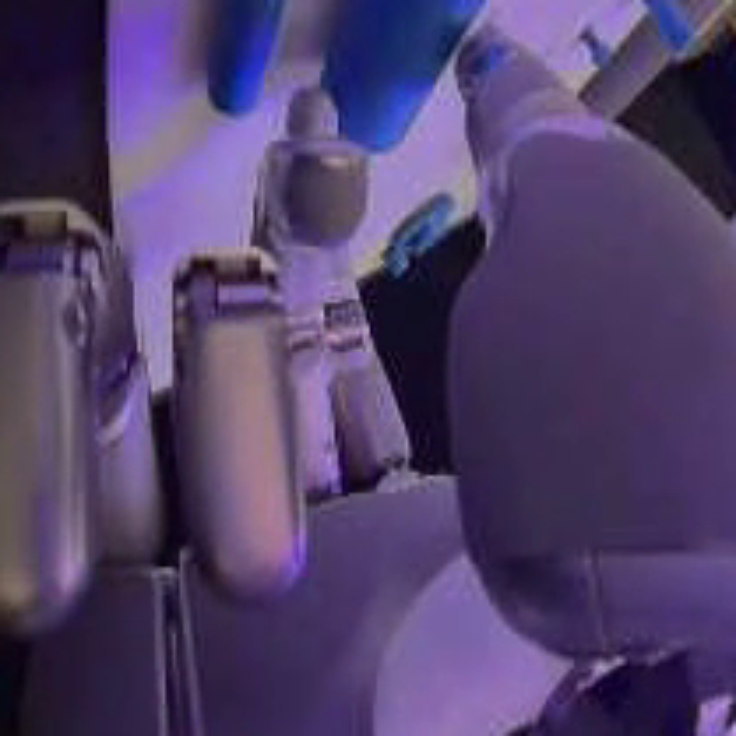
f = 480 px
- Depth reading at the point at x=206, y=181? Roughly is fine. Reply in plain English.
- Around 0.16 m.
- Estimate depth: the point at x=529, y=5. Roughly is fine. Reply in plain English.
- The camera is 0.15 m from the point at x=529, y=5.
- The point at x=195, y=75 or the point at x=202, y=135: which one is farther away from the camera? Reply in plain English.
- The point at x=202, y=135 is the farther one.
